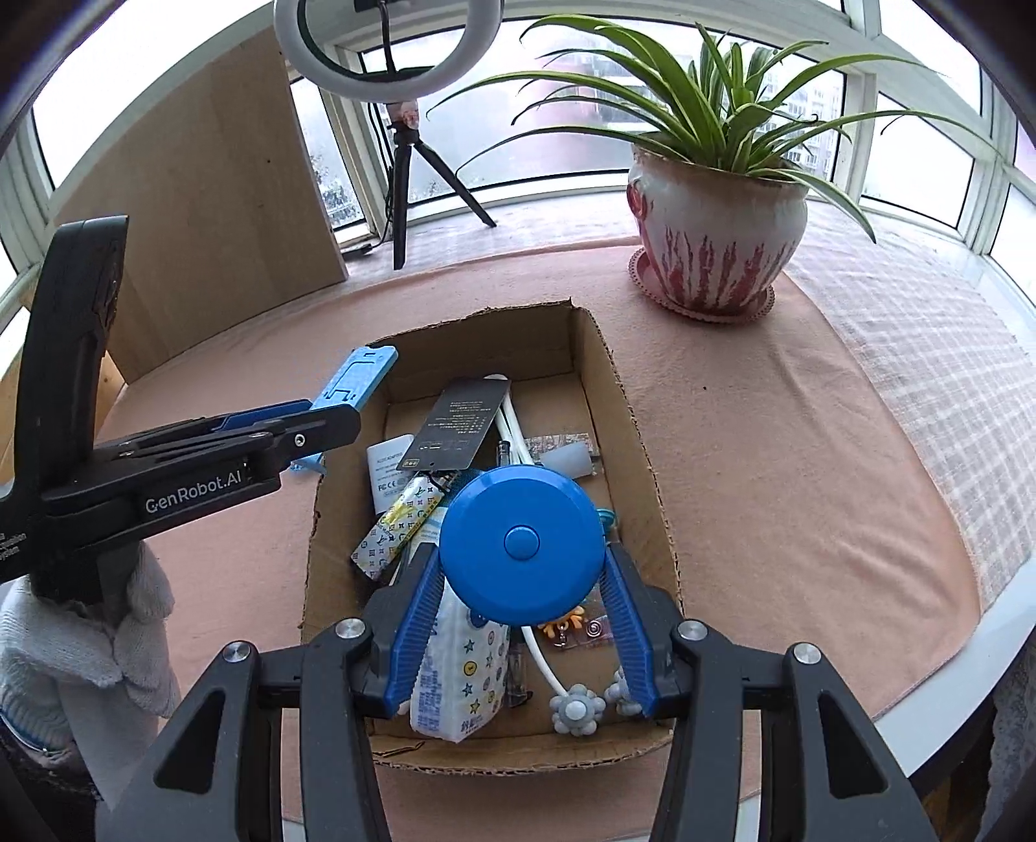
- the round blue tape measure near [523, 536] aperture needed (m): 0.046
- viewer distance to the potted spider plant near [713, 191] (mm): 212
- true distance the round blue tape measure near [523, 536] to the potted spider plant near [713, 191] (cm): 26.5
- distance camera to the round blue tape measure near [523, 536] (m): 0.107
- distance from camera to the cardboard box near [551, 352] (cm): 28.7
